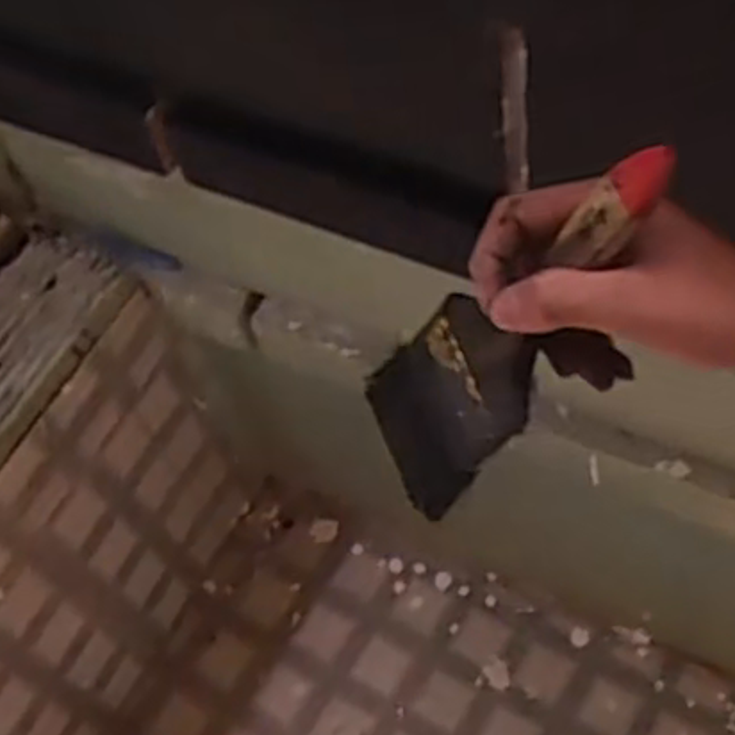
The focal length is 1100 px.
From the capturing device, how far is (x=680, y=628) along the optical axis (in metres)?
1.417

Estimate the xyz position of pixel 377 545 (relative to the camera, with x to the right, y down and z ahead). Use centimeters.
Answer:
(1.8, 26.0, 160.0)

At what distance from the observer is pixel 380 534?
1.596 m

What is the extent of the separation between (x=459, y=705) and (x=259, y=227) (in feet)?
2.393

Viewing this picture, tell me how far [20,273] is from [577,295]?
929 millimetres

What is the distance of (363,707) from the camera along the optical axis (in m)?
1.468

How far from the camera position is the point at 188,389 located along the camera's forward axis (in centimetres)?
140.6

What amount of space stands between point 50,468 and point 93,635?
0.278 meters

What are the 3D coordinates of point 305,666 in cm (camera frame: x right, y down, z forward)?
(-8.1, 41.4, 151.8)

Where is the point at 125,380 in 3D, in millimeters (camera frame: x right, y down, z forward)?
(-269, 19, 1307)

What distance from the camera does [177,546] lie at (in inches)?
59.88

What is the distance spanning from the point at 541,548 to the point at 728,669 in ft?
0.995

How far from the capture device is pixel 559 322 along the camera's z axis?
0.423 meters

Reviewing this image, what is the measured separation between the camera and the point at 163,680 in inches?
58.49

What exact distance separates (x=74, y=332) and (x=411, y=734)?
0.679 m

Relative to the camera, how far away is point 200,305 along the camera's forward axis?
124.9 centimetres

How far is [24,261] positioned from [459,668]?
2.474 ft

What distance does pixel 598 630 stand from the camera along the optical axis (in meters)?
1.471
